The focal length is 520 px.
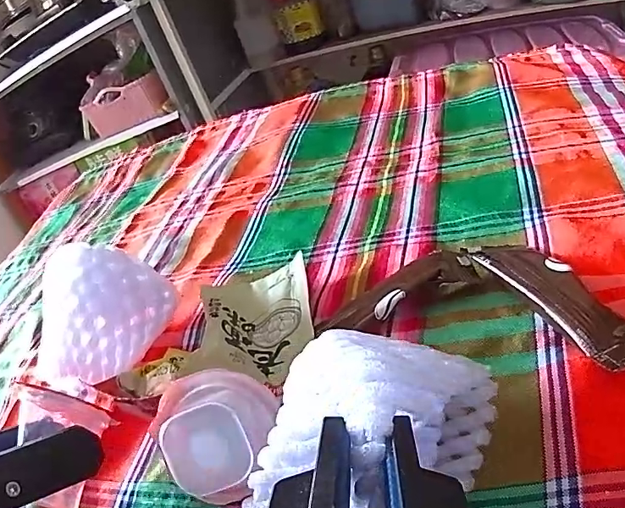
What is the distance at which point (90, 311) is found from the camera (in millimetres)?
205

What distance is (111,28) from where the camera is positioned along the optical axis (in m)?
0.969

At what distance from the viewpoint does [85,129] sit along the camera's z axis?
1.163 meters

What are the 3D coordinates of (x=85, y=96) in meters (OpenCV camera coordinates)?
(-0.541, -0.382, 1.123)

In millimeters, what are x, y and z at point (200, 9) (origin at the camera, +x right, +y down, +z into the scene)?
(-269, -572, 1108)

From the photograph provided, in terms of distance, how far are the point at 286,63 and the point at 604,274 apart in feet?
3.976

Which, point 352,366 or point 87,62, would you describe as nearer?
point 352,366

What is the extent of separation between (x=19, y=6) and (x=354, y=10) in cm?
95.3

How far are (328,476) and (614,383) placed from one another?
10.4 centimetres

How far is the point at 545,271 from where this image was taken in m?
0.177

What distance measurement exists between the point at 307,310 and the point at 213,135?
1.008 feet

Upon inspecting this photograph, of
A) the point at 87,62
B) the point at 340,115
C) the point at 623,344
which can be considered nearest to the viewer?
the point at 623,344

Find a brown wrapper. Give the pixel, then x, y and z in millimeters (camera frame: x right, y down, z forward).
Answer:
(542, 299), at (79, 15, 168)

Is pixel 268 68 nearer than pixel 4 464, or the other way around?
pixel 4 464

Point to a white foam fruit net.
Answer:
(389, 405)

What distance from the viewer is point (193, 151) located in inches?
18.43

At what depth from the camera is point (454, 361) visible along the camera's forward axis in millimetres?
139

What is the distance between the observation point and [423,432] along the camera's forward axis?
12.4 centimetres

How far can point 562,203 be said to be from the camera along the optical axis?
223 mm
